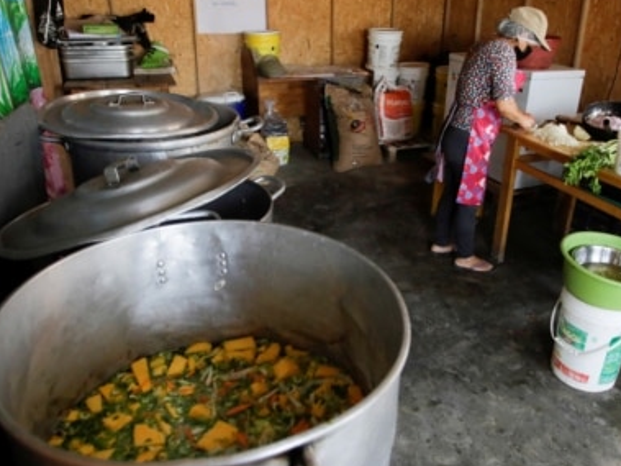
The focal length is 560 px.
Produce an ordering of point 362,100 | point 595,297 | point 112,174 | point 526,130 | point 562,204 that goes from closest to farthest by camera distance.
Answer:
point 112,174, point 595,297, point 526,130, point 562,204, point 362,100

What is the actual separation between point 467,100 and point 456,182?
0.53 metres

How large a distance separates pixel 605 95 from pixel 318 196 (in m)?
2.39

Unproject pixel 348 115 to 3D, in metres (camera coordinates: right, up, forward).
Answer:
(0.35, 1.04, 5.00)

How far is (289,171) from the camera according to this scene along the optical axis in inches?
201

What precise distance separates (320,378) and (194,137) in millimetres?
973

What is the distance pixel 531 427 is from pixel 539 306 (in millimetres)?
1003

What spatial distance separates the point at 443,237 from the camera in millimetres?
3579

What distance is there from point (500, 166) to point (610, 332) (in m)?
2.19

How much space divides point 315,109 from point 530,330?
3.26m

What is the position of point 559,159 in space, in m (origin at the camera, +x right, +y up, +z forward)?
(1.35, 0.40, 2.91)

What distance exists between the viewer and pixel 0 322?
112 centimetres

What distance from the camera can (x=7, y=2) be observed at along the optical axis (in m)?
2.42

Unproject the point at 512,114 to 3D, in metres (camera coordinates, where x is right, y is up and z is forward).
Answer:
(1.12, 0.66, 3.01)

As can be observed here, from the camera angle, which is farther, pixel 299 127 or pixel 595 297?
pixel 299 127

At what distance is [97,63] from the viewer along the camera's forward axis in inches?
157

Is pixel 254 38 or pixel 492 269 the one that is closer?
pixel 492 269

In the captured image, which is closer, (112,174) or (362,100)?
(112,174)

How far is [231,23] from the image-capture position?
5415 millimetres

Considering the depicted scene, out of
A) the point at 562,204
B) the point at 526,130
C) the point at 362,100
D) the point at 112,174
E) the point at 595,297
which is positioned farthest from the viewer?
the point at 362,100

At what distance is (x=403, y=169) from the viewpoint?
5.16 meters

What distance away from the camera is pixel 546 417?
2.25 meters

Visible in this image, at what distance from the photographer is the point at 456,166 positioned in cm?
330
